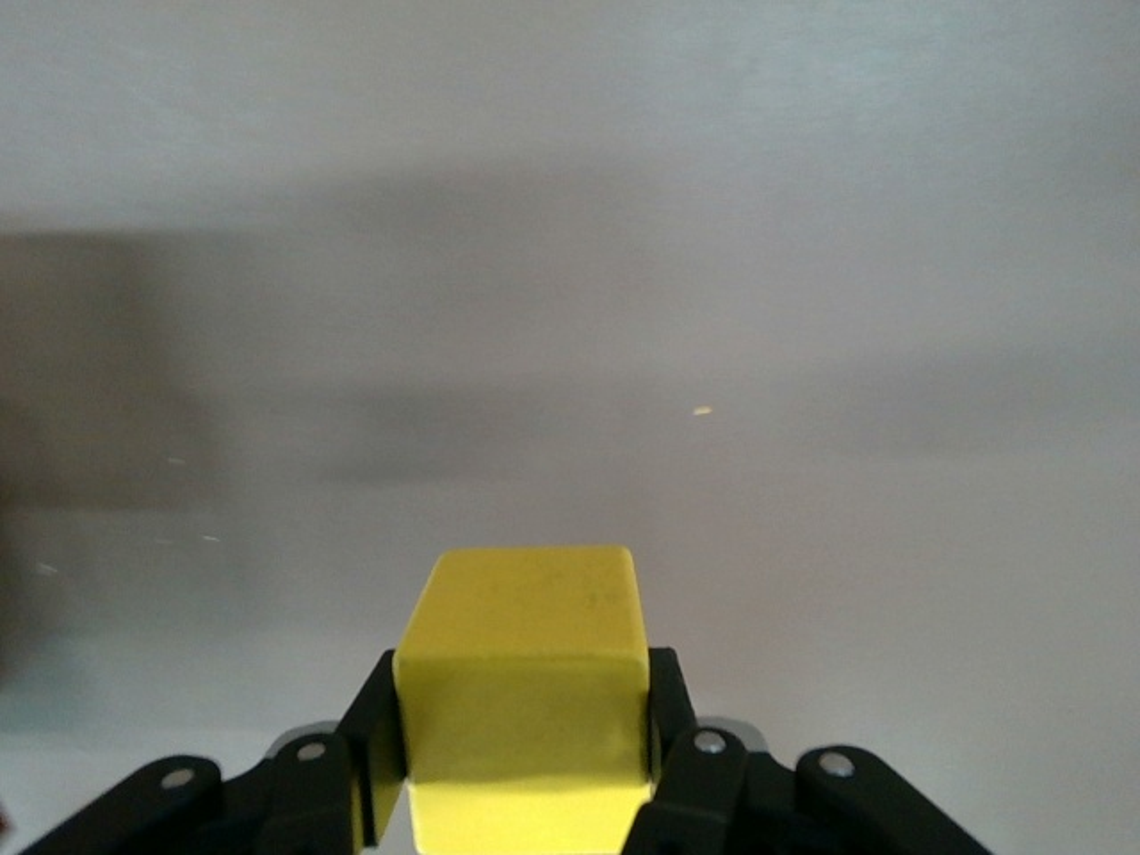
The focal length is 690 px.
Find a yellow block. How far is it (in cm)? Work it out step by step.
Location: (524, 651)
Edge pixels: (402, 703), (646, 698)
Apparent size = sqrt((646 - 402)^2 + (703 - 698)^2) = 244 px
Actual size ≈ 4.7 cm
Depth = focal length * actual size / apparent size = 690 * 4.7 / 244 = 13.3 cm
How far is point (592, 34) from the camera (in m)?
0.308
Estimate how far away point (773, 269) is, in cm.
34.5
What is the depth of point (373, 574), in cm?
43.5
